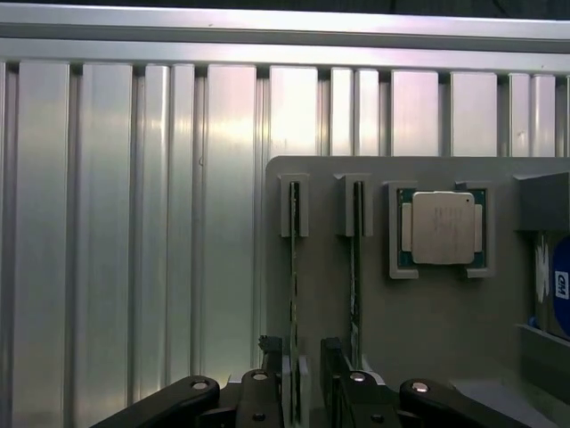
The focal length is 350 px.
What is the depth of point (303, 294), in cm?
21.5
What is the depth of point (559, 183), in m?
0.19
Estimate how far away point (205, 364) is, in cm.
22.1
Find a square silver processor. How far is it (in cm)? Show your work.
Location: (442, 214)
Opposite edges: (443, 192), (443, 264)
Size in pixels = 264 - 192 = 72 px
True size ≈ 4.3 cm
Depth = focal length × true size / size in pixels = 350 × 4.3 / 72 = 20.9 cm
